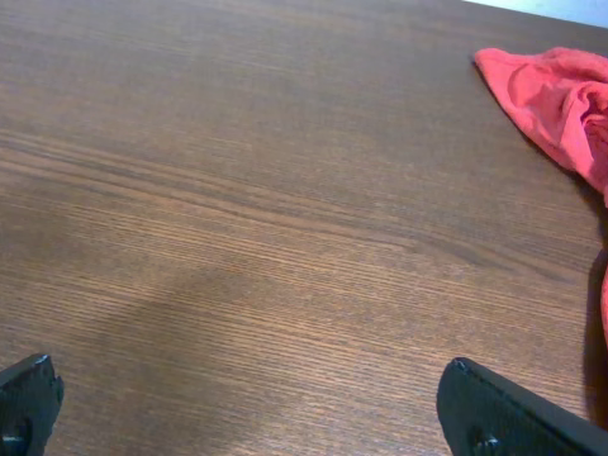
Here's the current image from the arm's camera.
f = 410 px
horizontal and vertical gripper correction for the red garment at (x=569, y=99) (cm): 26.0 right, then 2.8 up
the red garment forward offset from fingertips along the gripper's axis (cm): 27.6
